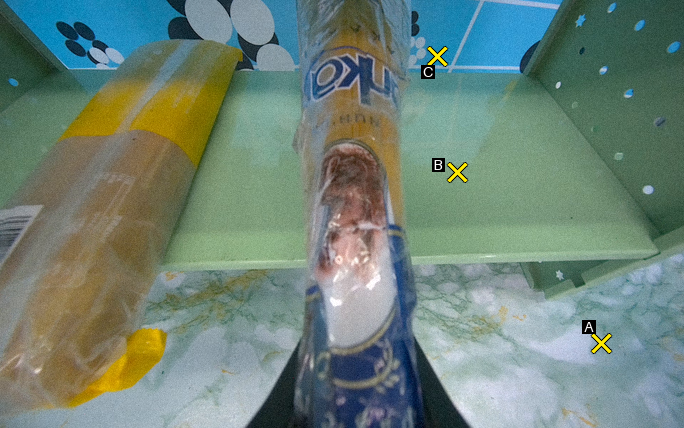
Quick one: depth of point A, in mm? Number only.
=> 233
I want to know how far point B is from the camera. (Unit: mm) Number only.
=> 183
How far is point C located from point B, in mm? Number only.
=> 265
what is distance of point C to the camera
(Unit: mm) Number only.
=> 367
